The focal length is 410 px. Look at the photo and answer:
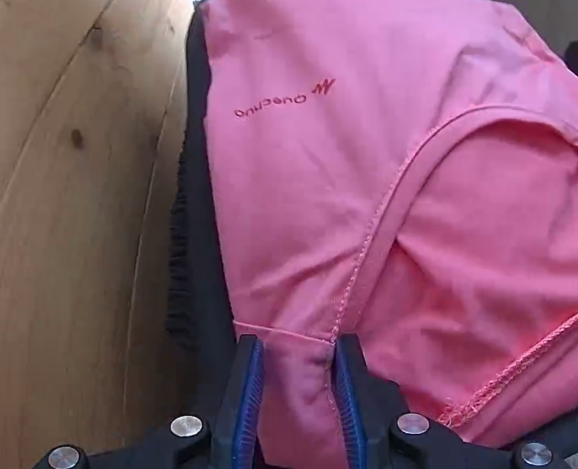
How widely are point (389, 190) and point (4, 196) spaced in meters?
0.131

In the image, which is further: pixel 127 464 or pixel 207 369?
pixel 207 369

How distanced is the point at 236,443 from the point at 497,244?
0.104m

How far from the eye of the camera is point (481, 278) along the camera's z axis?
0.120 m

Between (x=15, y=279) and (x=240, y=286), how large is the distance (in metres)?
0.079

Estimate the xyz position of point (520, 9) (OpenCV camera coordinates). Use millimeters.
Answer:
(241, -236, 330)

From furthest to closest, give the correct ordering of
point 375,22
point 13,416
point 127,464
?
1. point 375,22
2. point 13,416
3. point 127,464

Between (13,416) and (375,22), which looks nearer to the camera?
(13,416)

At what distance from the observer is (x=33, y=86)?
0.136 meters

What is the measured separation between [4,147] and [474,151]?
169 millimetres

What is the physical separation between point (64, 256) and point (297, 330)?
0.319ft

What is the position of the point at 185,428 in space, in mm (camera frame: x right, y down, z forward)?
(-21, 40, 75)

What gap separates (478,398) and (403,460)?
0.195 ft

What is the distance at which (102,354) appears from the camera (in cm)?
15.6

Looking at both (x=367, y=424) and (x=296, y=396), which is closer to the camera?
(x=367, y=424)

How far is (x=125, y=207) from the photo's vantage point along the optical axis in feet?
0.650

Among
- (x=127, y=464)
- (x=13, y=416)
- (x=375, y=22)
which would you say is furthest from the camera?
(x=375, y=22)

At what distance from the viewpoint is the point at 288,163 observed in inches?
5.25

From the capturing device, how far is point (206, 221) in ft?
0.472

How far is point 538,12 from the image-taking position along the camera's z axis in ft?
1.092

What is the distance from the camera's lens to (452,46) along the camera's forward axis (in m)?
0.150

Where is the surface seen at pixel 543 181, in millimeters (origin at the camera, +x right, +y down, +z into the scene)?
(98, -21, 135)

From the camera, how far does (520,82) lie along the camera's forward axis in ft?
0.498
